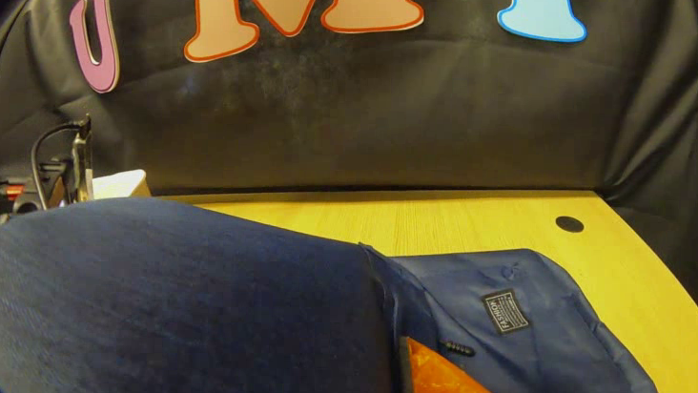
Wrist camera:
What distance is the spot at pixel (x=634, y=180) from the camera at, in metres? The spot at pixel (x=634, y=180) sits about 0.470 m away.
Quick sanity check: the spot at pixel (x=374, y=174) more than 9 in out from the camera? Yes.
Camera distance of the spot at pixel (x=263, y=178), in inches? It's roughly 21.3 in from the lens.
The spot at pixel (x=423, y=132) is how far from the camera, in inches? The spot at pixel (x=423, y=132) sits about 18.7 in away.
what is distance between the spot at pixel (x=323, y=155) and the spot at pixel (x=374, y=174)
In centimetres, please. I'd say 9.4 cm.
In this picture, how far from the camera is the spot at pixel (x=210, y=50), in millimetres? The spot at pixel (x=210, y=50) sits about 388 mm away.
